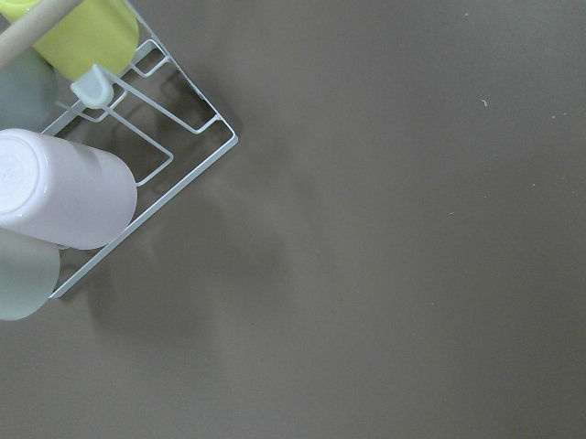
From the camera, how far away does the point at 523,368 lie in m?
0.352

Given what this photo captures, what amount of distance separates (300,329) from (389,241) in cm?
10.9

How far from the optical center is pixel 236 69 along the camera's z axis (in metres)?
0.407

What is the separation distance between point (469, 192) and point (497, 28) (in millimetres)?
157

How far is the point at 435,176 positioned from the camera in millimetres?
379

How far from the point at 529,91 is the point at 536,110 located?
0.061 ft

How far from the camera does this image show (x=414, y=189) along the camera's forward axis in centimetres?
37.9

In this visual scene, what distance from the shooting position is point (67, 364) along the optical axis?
0.385m

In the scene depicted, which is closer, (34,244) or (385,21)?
(34,244)

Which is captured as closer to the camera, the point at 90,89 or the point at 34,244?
the point at 90,89

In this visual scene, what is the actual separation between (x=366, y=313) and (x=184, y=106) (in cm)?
25.5

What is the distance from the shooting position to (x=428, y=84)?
1.280 feet

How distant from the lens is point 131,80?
0.414 m

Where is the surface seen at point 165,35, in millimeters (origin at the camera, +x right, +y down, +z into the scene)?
(-126, -184, 417)

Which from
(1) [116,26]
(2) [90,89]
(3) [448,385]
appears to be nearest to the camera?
(2) [90,89]

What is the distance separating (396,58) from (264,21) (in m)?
0.131

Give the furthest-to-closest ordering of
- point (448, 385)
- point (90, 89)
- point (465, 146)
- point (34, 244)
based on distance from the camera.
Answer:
point (465, 146) → point (448, 385) → point (34, 244) → point (90, 89)

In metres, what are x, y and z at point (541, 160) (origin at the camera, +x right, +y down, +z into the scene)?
(0.217, -0.054, 0.373)

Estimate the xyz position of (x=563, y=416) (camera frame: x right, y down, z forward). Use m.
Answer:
(0.220, 0.159, 0.345)

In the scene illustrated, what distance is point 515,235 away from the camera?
1.202 feet

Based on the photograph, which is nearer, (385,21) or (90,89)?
(90,89)

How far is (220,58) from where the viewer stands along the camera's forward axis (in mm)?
410

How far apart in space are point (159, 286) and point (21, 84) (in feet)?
0.631
